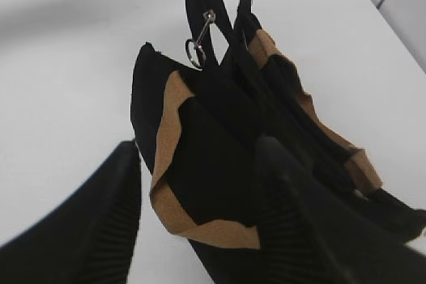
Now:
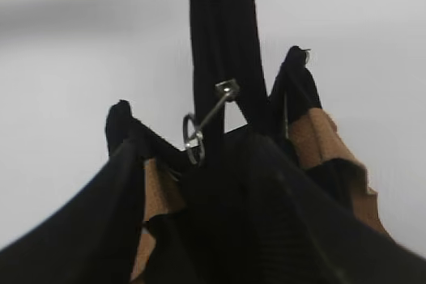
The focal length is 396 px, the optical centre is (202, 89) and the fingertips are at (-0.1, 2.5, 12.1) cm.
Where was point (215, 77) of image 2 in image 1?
[201, 10]
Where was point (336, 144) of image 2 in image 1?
[274, 49]
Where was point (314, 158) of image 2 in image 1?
[264, 59]
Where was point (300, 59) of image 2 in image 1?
[247, 3]
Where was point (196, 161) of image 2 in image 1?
[200, 64]
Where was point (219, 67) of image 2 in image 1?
[203, 3]
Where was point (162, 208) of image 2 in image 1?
[190, 94]
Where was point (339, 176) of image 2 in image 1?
[281, 71]
